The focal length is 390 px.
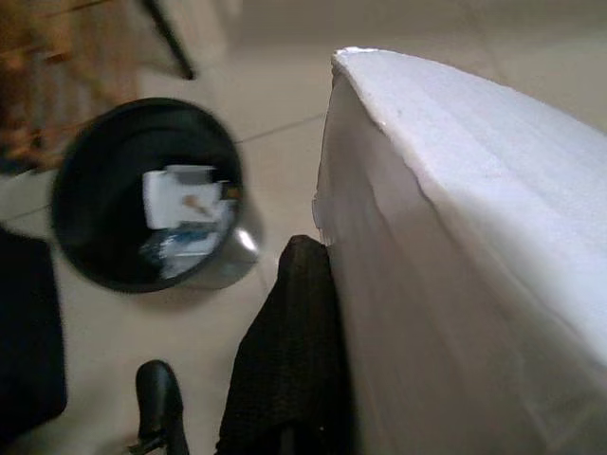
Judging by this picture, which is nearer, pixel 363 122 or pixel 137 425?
pixel 363 122

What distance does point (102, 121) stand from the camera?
0.474 meters

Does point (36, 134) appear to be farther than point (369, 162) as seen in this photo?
Yes

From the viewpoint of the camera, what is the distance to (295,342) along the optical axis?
0.060 metres

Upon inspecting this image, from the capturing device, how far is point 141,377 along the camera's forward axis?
609 millimetres

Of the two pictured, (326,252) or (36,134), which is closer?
(326,252)

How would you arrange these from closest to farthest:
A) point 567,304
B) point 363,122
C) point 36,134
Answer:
point 567,304, point 363,122, point 36,134

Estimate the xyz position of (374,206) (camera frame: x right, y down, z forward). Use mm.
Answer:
(13, -3, 68)

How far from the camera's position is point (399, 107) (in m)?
0.072

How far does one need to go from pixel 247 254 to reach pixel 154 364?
0.784ft

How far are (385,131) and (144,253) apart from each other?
1.861 ft

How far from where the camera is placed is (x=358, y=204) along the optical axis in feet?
0.237

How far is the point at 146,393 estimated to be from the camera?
595 millimetres

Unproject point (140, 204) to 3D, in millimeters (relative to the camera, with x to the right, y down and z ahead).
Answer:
(-242, -30, 580)

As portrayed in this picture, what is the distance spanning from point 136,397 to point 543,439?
2.307 feet

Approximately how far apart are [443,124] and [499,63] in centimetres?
76.2

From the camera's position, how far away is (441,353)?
6.2cm

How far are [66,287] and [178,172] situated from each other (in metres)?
0.313

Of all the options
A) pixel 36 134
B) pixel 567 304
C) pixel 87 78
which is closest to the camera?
pixel 567 304

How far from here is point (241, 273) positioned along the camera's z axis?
618 mm

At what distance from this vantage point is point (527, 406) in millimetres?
50

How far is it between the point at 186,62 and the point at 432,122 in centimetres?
74.4

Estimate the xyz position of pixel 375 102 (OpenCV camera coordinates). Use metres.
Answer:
(0.014, -0.023, 0.072)
